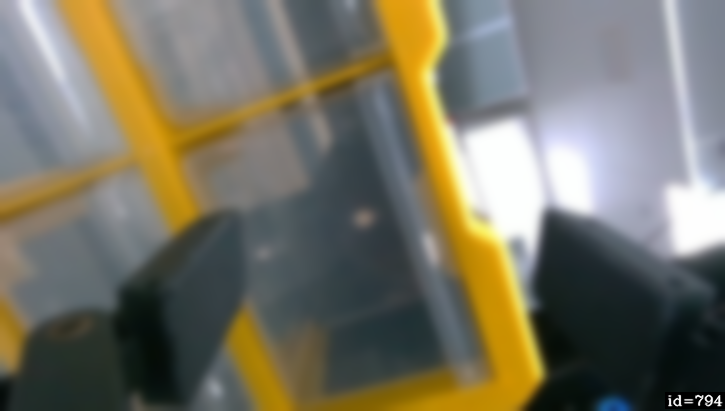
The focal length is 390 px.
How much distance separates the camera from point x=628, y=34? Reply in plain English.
The distance between the lens and point x=628, y=34 is 175.3 cm.
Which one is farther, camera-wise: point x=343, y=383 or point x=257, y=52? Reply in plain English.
Between point x=343, y=383 and point x=257, y=52, the more distant from the lens is point x=343, y=383.
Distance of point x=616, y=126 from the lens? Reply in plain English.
Looking through the camera, point x=616, y=126 is about 203.7 cm away.
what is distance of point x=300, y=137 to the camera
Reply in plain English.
Point x=300, y=137 lies at roughly 13.5 cm from the camera.
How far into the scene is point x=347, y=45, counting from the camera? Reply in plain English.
The z-distance from the camera to point x=347, y=45 is 12.1 cm.
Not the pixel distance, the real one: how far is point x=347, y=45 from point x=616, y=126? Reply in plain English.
Measured in 3D, the distance from point x=347, y=45 to point x=616, y=126 is 235.8 cm.
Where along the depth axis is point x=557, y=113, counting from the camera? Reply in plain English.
From the lens, point x=557, y=113 is about 251.2 cm away.
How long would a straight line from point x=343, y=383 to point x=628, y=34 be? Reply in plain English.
The estimated distance from point x=628, y=34 to point x=343, y=383 is 216.5 cm.
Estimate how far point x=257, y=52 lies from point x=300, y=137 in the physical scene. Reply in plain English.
Taking depth into account, point x=300, y=137 and point x=257, y=52 are 3.1 cm apart.
